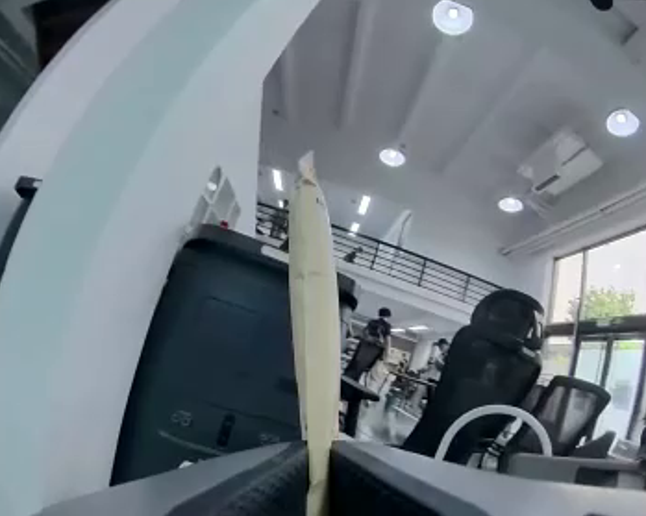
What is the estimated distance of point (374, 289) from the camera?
5610 millimetres

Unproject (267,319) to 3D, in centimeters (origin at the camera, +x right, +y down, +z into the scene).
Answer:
(-13.9, 15.0, 66.9)

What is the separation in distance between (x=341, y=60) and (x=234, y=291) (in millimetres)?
5571

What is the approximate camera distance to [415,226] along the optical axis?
6.107 m

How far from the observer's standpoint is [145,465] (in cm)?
49.0

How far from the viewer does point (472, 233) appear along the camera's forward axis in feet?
20.113

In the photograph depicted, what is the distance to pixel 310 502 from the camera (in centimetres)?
8.4

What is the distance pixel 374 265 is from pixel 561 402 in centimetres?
539.1

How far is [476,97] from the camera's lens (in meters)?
4.398

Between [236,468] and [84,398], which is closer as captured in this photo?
[236,468]

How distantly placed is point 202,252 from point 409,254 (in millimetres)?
5781

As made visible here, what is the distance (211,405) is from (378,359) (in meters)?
2.542

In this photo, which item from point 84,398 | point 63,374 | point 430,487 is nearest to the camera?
point 430,487

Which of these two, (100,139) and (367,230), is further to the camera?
(367,230)

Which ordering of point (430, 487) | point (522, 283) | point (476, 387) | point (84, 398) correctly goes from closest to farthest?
point (430, 487) → point (84, 398) → point (476, 387) → point (522, 283)

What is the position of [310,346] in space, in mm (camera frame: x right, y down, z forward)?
(-5, 34, 102)

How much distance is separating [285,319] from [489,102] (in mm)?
5613

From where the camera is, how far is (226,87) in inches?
22.60

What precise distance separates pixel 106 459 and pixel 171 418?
0.182m

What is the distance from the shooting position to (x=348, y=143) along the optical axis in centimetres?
609.4

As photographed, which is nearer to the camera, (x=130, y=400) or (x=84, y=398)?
(x=84, y=398)

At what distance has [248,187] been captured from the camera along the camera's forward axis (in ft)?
10.319

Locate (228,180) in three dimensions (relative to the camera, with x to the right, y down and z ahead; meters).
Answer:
(-0.789, -0.673, 2.305)
